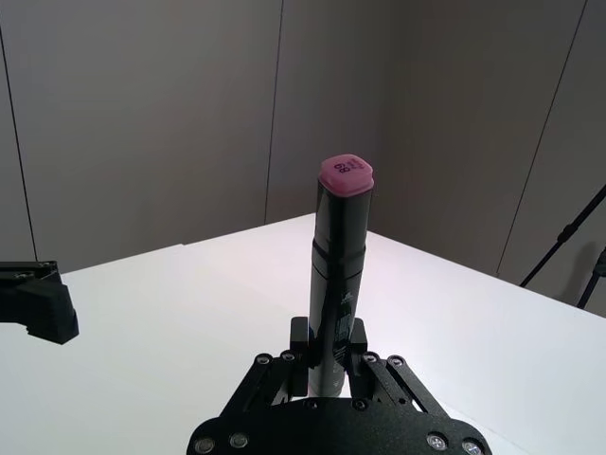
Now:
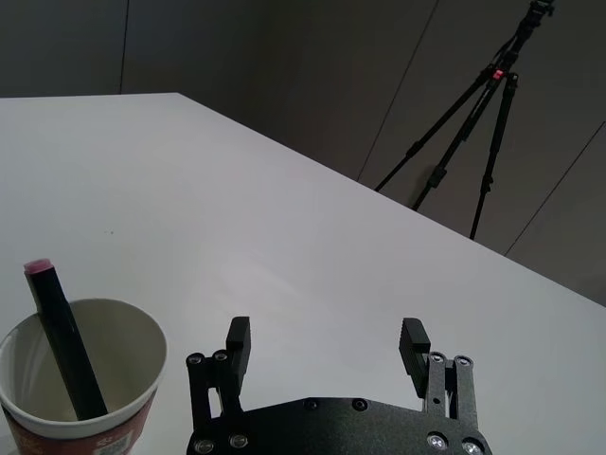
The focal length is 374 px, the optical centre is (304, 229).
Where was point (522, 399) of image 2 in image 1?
out of view
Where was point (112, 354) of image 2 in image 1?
out of view
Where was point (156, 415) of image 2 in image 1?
out of view
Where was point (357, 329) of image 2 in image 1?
out of view
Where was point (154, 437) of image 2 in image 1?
out of view
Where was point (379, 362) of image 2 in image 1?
out of view
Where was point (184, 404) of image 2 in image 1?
out of view
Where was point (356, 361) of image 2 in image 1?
out of view
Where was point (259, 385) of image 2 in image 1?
out of view
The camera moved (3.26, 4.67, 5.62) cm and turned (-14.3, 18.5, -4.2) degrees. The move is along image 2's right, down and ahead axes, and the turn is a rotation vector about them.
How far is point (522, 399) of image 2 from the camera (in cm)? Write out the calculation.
In image 1: out of view, so can't triangulate
Depth ≈ 43.5 cm
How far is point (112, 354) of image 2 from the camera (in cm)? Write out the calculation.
In image 1: out of view, so can't triangulate
Depth ≈ 25.2 cm
